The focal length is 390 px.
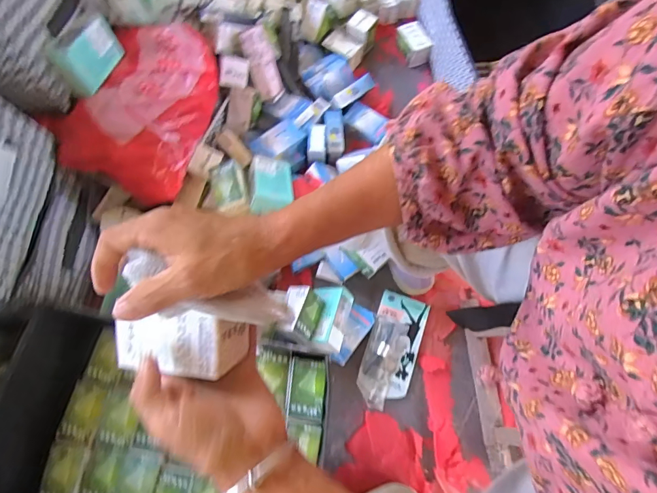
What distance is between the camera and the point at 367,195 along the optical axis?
0.282m

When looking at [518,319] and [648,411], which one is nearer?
[648,411]

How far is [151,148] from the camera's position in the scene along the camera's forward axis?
2.132ft

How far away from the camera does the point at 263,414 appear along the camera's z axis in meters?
0.273

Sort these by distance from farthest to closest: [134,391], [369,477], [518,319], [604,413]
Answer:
[369,477], [518,319], [134,391], [604,413]

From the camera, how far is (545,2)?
3.059ft

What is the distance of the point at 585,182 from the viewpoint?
0.804 feet

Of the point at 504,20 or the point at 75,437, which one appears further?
the point at 504,20

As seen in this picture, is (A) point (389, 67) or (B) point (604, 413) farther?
(A) point (389, 67)

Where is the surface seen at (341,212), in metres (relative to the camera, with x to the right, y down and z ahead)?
(0.009, -0.024, 0.280)

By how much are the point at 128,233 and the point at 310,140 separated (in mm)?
561

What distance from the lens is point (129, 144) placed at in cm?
63.7

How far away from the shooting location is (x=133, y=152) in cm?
64.1

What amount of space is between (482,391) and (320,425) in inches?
12.65

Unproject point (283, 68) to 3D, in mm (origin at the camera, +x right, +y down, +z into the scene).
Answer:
(-96, -378, 838)

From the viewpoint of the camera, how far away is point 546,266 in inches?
11.06

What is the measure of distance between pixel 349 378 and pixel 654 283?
61.8cm

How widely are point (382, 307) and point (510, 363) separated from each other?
0.472 m

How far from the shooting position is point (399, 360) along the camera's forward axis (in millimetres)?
718

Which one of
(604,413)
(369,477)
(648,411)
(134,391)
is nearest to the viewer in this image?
(648,411)

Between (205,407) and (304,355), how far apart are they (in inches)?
12.86

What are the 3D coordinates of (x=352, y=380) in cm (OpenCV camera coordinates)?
(4.4, 25.0, 73.9)

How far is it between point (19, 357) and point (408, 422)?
24.11 inches
